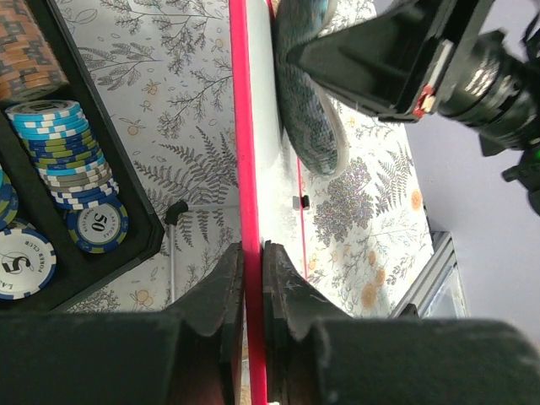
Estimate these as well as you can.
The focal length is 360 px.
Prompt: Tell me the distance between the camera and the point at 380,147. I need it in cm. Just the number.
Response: 58.1

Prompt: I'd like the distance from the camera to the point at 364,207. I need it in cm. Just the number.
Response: 54.0

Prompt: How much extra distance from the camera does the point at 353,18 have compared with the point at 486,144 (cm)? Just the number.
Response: 24.3

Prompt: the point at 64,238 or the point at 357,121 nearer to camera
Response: point at 64,238

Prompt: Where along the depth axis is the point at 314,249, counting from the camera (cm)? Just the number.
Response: 45.9

